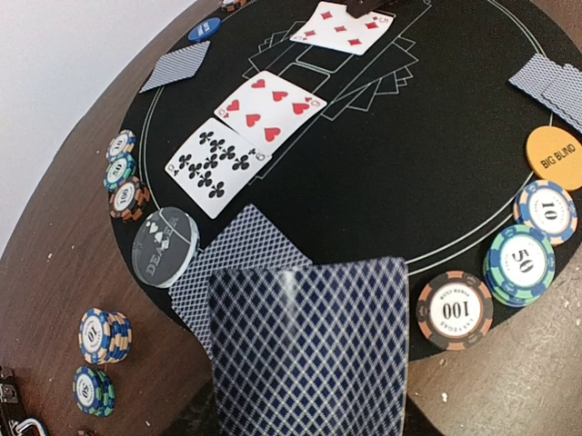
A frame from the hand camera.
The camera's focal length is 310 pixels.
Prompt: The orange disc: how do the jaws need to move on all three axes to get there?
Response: 16.2 cm right, 7.1 cm up and 9.1 cm forward

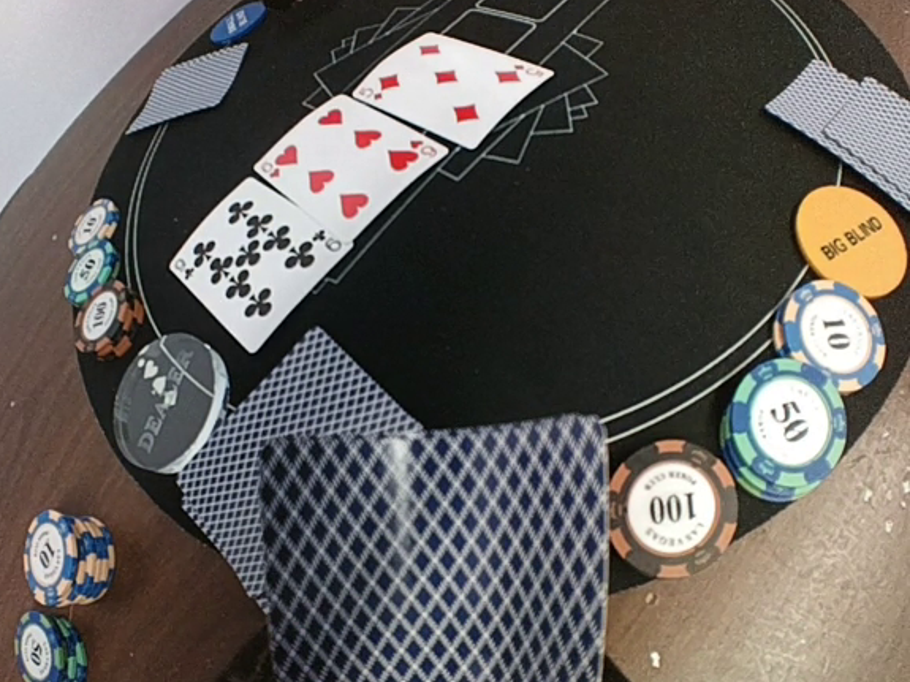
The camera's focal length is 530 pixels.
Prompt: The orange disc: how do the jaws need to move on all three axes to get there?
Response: 15.7 cm right, 6.6 cm up and 9.0 cm forward

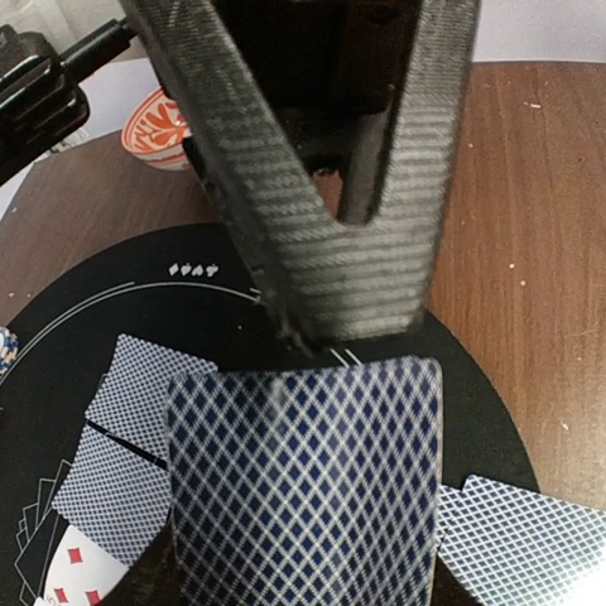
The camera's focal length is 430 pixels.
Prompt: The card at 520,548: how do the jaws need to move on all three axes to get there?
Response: 9.7 cm right, 6.0 cm down and 2.6 cm forward

